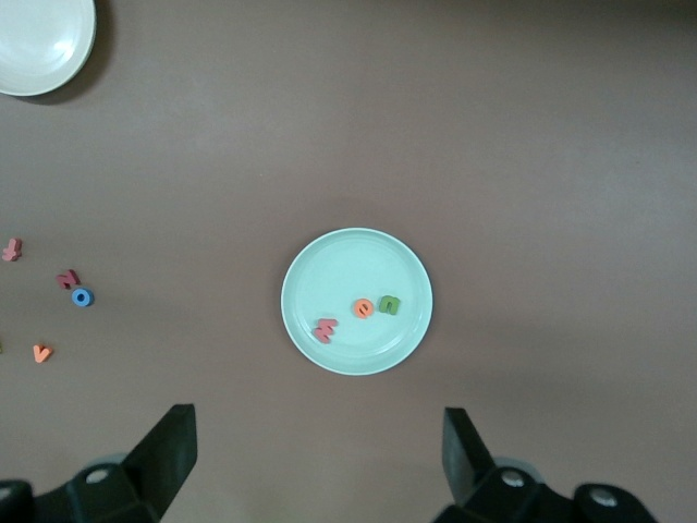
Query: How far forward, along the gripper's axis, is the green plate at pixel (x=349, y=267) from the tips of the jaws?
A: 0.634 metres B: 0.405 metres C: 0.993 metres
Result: B: 0.405 metres
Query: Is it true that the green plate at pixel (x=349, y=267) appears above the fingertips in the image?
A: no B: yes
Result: B: yes
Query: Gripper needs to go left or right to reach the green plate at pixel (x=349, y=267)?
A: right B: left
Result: A: right
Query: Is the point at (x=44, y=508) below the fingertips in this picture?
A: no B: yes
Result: B: yes
